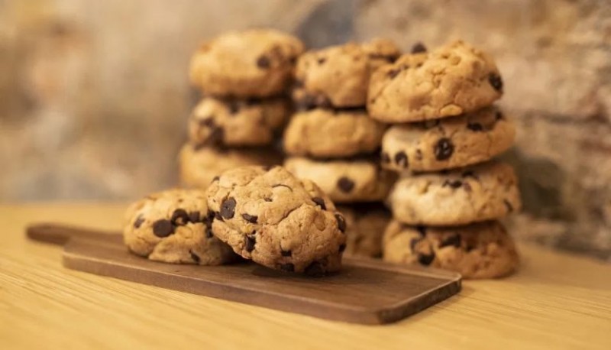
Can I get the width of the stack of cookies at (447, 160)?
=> approx. 7 centimetres
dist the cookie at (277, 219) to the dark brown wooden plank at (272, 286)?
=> approx. 3 centimetres
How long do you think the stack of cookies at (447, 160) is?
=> approx. 12 centimetres
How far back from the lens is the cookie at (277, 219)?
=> approx. 55 centimetres
